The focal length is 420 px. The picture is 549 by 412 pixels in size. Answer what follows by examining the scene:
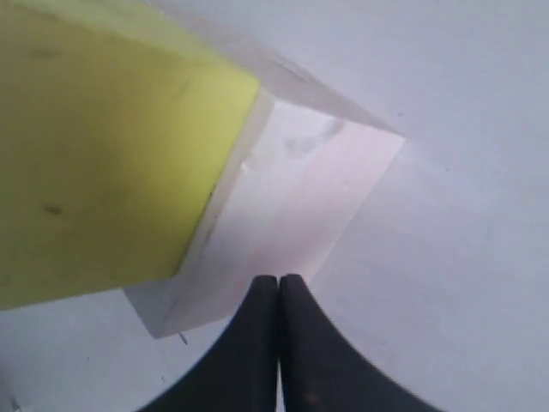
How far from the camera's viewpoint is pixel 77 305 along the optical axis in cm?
31.1

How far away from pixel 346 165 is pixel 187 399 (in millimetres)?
97

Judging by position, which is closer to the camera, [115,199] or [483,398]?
[115,199]

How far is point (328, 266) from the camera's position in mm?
176

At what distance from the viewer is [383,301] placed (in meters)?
0.162

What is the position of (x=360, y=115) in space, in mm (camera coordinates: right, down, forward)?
(32, -27, 152)

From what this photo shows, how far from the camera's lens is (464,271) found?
0.473ft

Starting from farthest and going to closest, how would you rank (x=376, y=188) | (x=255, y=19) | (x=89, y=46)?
(x=255, y=19)
(x=376, y=188)
(x=89, y=46)

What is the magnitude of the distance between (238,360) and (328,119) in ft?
0.241

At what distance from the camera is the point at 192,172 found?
4.06 inches

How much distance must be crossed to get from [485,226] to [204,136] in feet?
0.322

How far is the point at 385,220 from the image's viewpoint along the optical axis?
162 millimetres

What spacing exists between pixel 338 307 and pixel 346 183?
56 mm

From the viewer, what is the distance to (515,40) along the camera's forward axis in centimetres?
13.5

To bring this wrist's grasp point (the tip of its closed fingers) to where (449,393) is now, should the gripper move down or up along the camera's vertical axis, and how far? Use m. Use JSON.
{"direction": "down", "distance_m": 0.036}

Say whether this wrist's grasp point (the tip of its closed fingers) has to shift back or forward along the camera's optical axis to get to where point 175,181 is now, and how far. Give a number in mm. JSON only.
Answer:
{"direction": "back", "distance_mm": 20}

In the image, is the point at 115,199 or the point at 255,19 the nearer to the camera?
the point at 115,199

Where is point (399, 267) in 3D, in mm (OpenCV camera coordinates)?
(47, 29, 158)

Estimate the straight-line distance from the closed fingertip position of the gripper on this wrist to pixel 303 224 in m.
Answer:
0.034

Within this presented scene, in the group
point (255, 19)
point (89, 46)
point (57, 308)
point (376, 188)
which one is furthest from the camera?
point (57, 308)

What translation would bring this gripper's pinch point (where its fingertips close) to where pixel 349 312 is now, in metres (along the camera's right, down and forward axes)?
(0.029, 0.016, 0.051)

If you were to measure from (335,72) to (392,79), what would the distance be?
0.026 meters

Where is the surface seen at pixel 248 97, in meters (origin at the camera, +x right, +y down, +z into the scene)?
(-0.006, -0.023, 0.106)

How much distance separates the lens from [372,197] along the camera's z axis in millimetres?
165

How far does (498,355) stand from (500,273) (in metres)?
0.027

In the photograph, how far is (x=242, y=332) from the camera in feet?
0.282

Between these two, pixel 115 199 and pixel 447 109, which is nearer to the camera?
pixel 115 199
